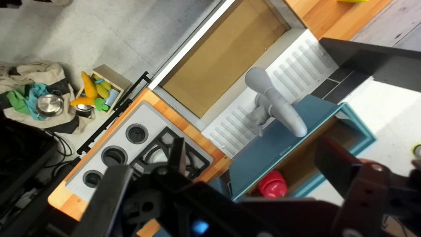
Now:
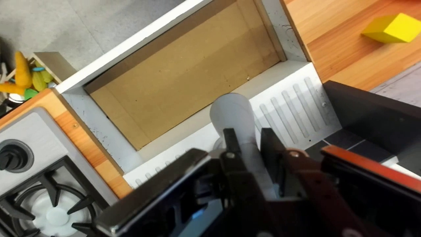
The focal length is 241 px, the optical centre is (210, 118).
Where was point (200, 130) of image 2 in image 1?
[242, 93]
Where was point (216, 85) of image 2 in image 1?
[244, 59]
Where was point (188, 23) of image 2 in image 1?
[216, 21]
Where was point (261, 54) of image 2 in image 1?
[271, 29]
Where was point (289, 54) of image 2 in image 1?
[291, 24]
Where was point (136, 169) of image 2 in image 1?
[207, 127]
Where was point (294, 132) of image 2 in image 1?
[306, 78]
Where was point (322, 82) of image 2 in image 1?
[318, 40]
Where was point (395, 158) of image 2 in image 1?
[371, 77]
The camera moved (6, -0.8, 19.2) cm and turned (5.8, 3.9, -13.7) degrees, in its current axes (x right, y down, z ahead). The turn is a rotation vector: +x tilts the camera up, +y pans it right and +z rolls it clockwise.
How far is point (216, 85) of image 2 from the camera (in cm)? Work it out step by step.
Match in image 1: (244, 59)
Lens distortion: small
With the camera's turn undone = (244, 59) rotated by (-5.8, -3.9, 13.7) degrees = (237, 92)
Disparity in x = 237 - 216 = 21 px
Pixels from centre = 237 - 210 = 27 px
Depth = (focal length * move right - pixels from centre * move ahead) / disparity = (241 * 6 - 27 * 19.2) / 21 = (1446 - 518.4) / 21 = 927.6 / 21 = 44.2 cm
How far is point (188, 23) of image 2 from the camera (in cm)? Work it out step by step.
Match in image 1: (216, 21)
Lens distortion: small
With the camera's turn undone = (216, 21) rotated by (-5.8, -3.9, 13.7) degrees = (219, 50)
Disparity in x = 219 - 188 = 31 px
Pixels from centre = 219 - 210 = 9 px
Depth = (focal length * move right - pixels from centre * move ahead) / disparity = (241 * 6 - 9 * 19.2) / 31 = (1446 - 172.8) / 31 = 1273.2 / 31 = 41.1 cm
